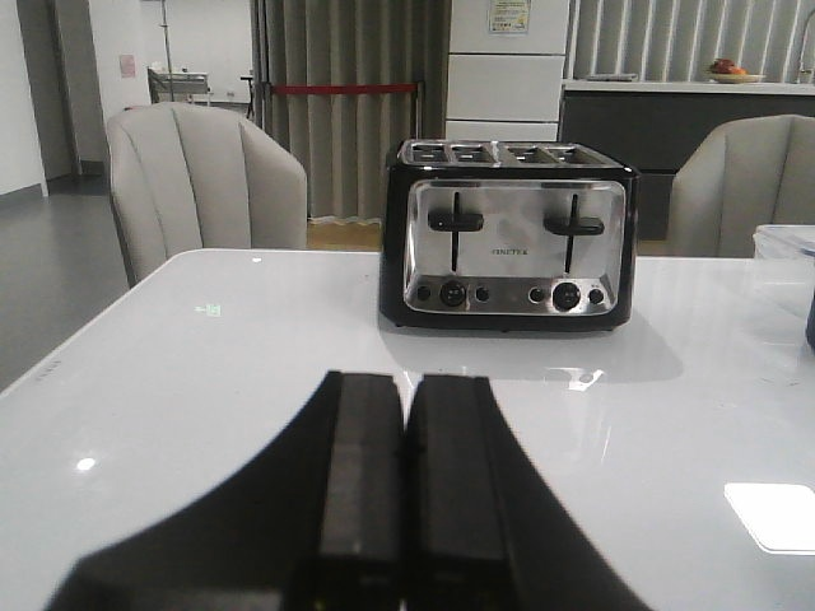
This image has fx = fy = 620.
> What's the z-distance of the toaster from the camera (centimetres)? Reply in plain English.
The camera is separated from the toaster by 62.3 cm.
> How wide does the toaster measure (centimetres)? Reply in plain English.
The real-world width of the toaster is close to 24.9 cm.
